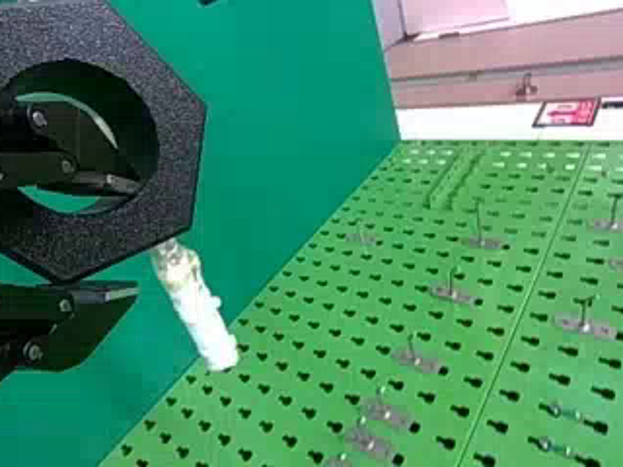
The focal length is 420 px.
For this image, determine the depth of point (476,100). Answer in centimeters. About 166.7cm.
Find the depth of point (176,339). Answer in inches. About 30.2in.
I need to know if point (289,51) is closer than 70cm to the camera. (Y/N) N.
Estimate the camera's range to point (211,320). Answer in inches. About 17.2in.
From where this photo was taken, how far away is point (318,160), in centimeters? About 101.8cm.
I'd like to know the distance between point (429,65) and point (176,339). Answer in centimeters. About 182.9cm.
